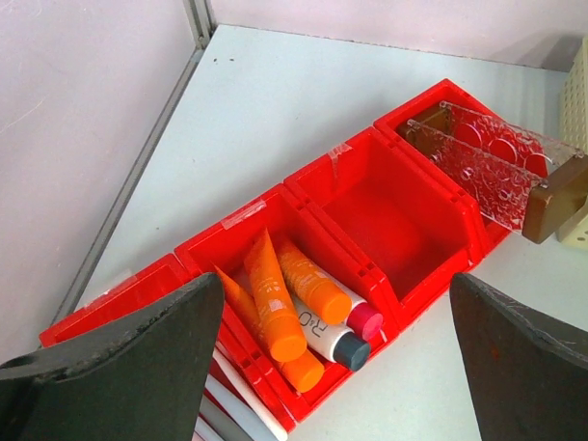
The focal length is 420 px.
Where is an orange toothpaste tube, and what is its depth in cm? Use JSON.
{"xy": [283, 338], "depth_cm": 31.0}
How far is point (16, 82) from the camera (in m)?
0.36
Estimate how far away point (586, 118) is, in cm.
46.0
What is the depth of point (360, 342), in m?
0.33
